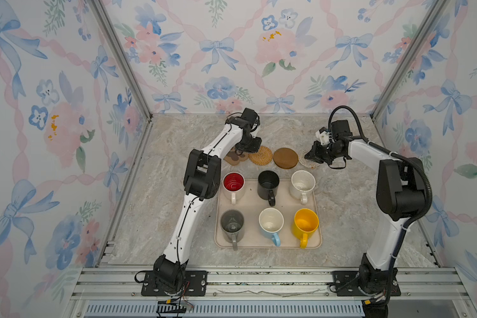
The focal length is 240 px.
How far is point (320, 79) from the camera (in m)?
1.109
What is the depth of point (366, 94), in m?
1.172
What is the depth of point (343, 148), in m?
0.766
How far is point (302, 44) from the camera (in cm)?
97.9
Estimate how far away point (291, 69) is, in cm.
106.6
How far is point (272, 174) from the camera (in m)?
0.901
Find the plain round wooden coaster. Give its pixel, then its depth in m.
(285, 158), 1.059 m
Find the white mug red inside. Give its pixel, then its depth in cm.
(233, 183), 95.3 cm
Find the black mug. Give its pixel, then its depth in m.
(268, 183), 0.963 m
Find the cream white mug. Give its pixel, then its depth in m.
(303, 183), 0.961 m
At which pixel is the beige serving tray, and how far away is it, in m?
(250, 205), 0.924 m
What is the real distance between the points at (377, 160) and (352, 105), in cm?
68.8
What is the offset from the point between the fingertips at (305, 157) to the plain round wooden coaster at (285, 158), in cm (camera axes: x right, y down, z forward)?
-7.8, 1.0, 5.8
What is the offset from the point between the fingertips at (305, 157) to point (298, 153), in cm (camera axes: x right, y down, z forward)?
-1.3, -1.2, 7.8
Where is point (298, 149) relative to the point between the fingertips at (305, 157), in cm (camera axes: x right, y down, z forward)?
-0.9, -2.7, 9.5
